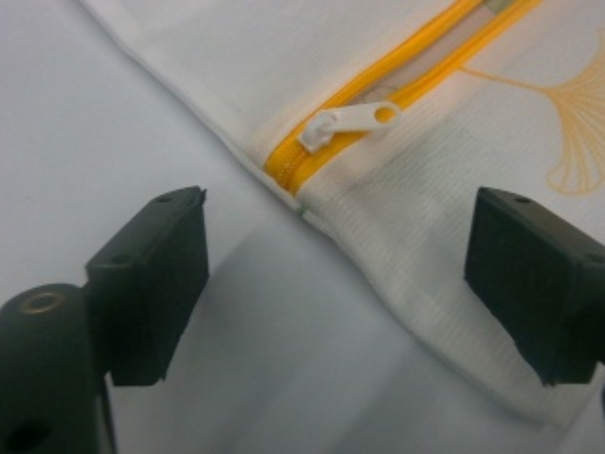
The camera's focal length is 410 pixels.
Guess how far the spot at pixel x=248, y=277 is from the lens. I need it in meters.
I'd say 0.11 m.
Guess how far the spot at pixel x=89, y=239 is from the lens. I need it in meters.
I'd say 0.11 m.
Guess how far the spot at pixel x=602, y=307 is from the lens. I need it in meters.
I'd say 0.07 m.
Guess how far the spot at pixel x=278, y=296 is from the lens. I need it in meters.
I'd say 0.10 m.
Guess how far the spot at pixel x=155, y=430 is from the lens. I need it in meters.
I'd say 0.09 m.
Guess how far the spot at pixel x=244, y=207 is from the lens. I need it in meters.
I'd say 0.11 m.
